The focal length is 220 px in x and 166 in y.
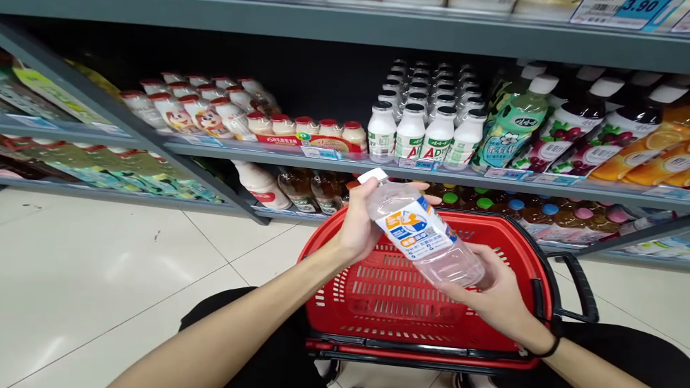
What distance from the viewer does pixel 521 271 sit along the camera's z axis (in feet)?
1.252

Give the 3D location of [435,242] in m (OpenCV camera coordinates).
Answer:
(0.090, 0.064, 0.204)

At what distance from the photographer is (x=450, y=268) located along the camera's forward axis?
0.207 m

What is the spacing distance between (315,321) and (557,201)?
795 millimetres

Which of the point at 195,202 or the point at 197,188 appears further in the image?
the point at 195,202

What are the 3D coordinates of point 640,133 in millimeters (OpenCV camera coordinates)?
(411, -117, 230)

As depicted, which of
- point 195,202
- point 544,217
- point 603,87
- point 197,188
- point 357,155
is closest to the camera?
point 603,87

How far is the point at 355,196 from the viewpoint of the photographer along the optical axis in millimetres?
217

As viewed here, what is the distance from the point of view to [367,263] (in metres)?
0.723

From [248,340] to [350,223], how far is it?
0.183 m

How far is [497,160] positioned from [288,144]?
0.396 metres

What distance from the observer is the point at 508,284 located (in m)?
0.198

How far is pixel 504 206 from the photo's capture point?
55.0cm

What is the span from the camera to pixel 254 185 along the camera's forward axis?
0.714 m

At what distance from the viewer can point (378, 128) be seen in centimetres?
37.4

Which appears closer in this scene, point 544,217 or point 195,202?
point 544,217

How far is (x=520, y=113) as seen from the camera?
281 millimetres

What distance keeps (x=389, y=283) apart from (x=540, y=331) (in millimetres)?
554

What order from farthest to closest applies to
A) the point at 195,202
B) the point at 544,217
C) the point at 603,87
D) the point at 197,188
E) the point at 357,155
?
1. the point at 195,202
2. the point at 197,188
3. the point at 544,217
4. the point at 357,155
5. the point at 603,87

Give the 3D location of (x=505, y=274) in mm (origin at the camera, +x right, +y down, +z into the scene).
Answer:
(180, 121, 207)

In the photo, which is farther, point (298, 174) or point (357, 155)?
point (298, 174)

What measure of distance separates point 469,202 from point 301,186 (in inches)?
19.81

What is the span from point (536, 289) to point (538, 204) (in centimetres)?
34.9
